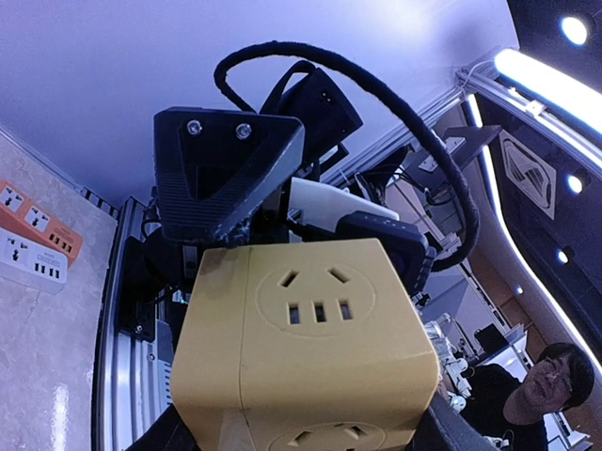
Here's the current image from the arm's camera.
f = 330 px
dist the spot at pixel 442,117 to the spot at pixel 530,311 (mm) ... 4888
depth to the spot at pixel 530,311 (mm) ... 4096
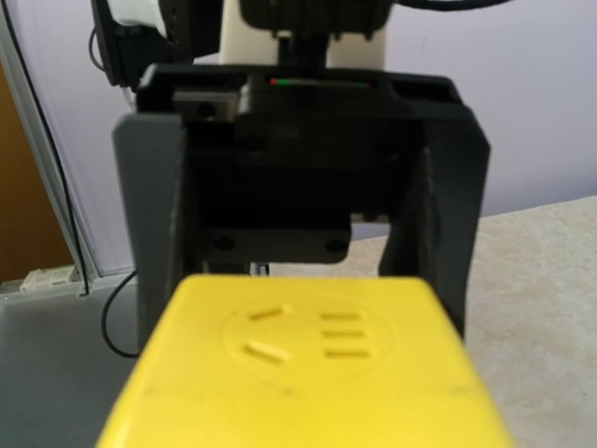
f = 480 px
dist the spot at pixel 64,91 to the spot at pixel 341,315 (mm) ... 736
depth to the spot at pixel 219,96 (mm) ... 131
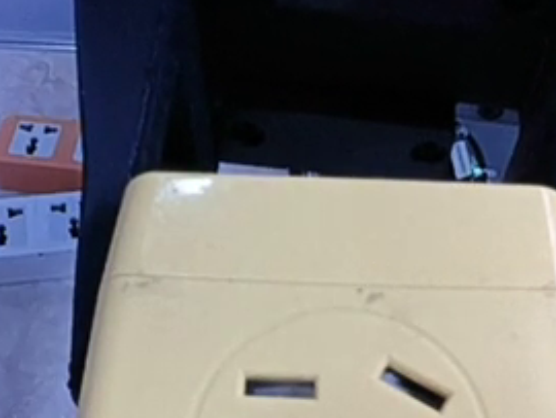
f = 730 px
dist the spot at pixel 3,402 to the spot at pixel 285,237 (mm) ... 392
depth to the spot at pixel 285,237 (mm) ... 82
